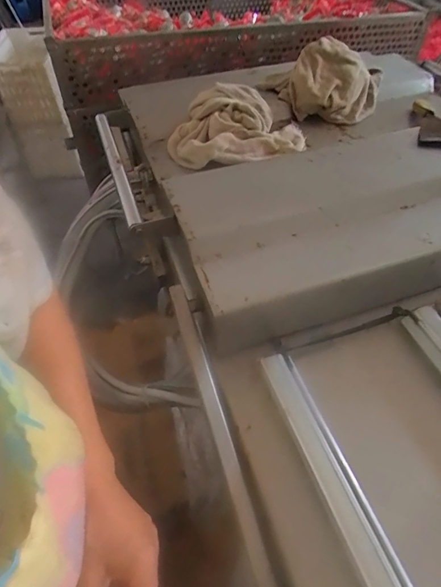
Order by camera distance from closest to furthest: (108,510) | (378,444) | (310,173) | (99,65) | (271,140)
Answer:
(108,510) → (378,444) → (310,173) → (271,140) → (99,65)

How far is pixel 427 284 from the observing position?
593mm

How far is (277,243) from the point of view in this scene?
54.6cm

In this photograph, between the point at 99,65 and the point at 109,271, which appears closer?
the point at 99,65

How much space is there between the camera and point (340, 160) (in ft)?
2.04

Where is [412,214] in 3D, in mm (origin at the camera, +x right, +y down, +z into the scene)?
(292, -120, 584)

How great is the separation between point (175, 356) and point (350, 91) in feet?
3.25

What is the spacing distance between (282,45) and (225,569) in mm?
1440

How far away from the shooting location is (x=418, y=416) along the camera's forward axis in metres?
0.49

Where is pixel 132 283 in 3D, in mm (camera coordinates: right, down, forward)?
(-384, -43, 1667)

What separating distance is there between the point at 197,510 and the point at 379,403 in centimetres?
77.3

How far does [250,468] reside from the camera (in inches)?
17.87

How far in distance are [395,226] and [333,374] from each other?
0.23 metres

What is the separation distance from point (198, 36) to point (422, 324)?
98.6cm

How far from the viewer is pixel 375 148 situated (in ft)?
2.21

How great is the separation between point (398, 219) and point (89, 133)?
0.91 m

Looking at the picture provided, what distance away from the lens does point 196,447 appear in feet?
3.86

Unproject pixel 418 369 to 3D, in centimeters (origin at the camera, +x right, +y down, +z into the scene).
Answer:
(25.9, 9.9, 50.3)

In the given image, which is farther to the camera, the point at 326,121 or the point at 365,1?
the point at 365,1

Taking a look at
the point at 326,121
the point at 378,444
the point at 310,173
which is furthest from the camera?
the point at 326,121

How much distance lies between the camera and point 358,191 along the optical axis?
0.57 m

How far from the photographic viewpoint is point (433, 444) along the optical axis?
47.6cm

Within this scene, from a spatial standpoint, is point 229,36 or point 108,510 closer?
point 108,510
